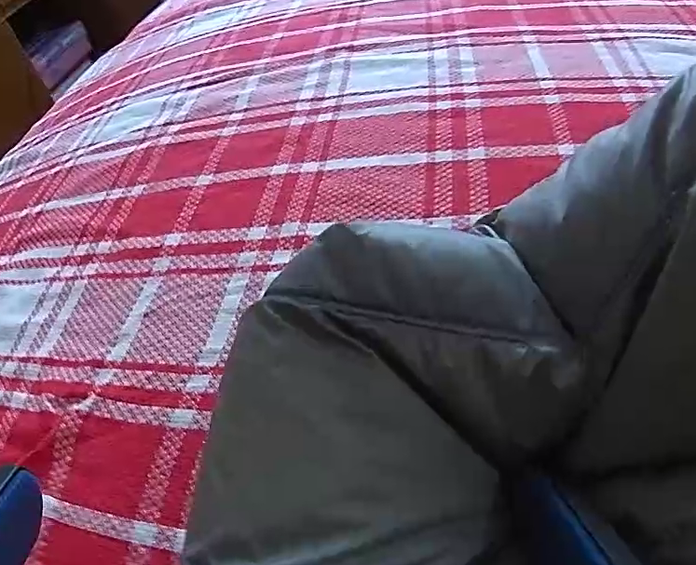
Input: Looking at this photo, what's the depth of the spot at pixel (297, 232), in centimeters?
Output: about 21.4 cm
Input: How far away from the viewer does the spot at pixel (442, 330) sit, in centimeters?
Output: about 9.4 cm
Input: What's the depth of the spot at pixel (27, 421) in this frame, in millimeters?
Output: about 177 mm
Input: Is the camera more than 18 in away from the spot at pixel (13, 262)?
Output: nope
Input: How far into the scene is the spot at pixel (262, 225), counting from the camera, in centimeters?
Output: about 22.1 cm
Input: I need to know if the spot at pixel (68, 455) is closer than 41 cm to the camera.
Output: yep
